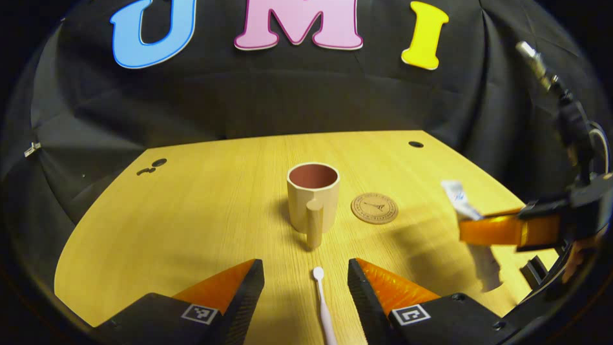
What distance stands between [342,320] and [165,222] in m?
0.348

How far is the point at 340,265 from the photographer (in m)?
0.258

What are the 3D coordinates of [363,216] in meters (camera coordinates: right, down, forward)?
(0.100, 0.086, 0.342)

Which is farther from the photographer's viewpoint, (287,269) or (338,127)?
(338,127)

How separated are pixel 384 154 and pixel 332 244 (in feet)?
1.174

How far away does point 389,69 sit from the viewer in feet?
1.780

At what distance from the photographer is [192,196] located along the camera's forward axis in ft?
1.274

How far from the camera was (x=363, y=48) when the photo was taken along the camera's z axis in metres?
0.492

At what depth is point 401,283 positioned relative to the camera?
9.7 cm

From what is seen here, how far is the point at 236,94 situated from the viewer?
20.91 inches

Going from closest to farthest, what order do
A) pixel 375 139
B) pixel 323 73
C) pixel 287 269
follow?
pixel 287 269
pixel 323 73
pixel 375 139

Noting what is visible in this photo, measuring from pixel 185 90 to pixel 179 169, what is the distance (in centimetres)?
26.1

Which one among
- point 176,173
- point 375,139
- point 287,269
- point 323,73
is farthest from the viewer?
point 375,139

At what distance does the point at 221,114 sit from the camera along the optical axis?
0.565 m

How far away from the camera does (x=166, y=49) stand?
0.367 m

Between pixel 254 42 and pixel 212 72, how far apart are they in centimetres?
14.8

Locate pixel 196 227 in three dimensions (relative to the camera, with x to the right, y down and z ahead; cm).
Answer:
(-19.2, 10.8, 31.4)

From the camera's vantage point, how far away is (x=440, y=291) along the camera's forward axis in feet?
0.638

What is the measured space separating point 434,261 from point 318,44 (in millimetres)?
620

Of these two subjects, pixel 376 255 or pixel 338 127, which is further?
pixel 338 127

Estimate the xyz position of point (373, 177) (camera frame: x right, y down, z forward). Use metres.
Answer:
(0.152, 0.013, 0.451)

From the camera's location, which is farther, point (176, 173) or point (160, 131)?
point (160, 131)

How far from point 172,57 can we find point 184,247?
54.4cm
